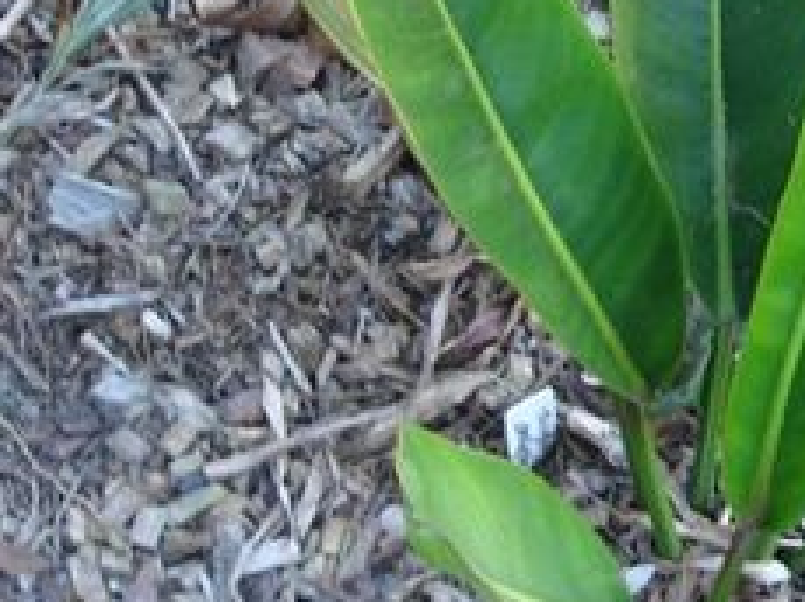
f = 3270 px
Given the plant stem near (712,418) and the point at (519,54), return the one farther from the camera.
the plant stem near (712,418)

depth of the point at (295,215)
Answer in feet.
~5.9 ft

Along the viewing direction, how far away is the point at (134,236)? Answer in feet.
~5.8 ft

